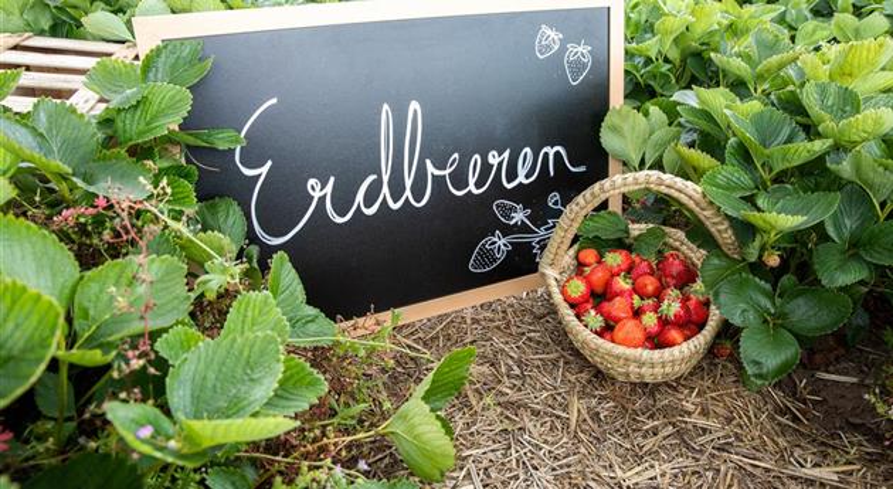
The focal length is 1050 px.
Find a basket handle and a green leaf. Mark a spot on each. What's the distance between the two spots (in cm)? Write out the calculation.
Basket handle: pixel (631, 184), depth ≈ 140.3 cm
Green leaf: pixel (230, 431), depth ≈ 86.5 cm
Gap in the image plane ≈ 48.7 cm
Depth gap = 140.3 - 86.5 = 53.8 cm
Straight-line distance = √(gap in the image plane² + depth gap²) = √(48.7² + 53.8²) = 72.6 cm
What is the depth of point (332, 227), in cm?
143.7
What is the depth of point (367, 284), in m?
1.482
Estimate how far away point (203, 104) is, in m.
1.319
